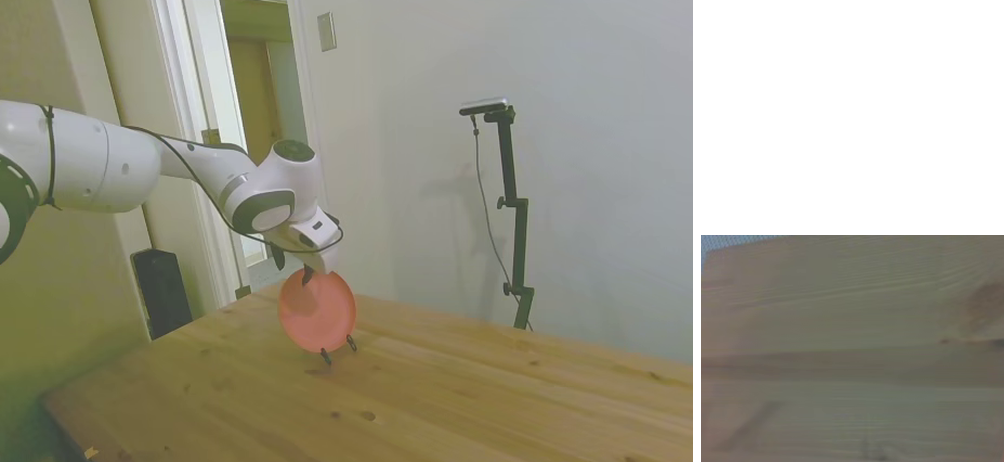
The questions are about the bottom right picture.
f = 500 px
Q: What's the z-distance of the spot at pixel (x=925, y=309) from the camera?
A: In this image, the depth of the spot at pixel (x=925, y=309) is roughly 39.3 centimeters.
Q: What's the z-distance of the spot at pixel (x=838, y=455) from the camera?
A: In this image, the depth of the spot at pixel (x=838, y=455) is roughly 38.7 centimeters.
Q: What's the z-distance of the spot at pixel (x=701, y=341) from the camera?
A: In this image, the depth of the spot at pixel (x=701, y=341) is roughly 52.3 centimeters.
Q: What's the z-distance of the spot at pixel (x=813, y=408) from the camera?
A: In this image, the depth of the spot at pixel (x=813, y=408) is roughly 41.6 centimeters.
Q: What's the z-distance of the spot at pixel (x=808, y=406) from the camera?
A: In this image, the depth of the spot at pixel (x=808, y=406) is roughly 41.9 centimeters.
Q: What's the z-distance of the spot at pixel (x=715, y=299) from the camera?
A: In this image, the depth of the spot at pixel (x=715, y=299) is roughly 53.6 centimeters.
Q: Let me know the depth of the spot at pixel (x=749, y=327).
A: The spot at pixel (x=749, y=327) is at a depth of 49.3 centimeters.
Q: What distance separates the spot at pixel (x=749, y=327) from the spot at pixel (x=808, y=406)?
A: Taking depth into account, the spot at pixel (x=749, y=327) and the spot at pixel (x=808, y=406) are 12.0 centimeters apart.
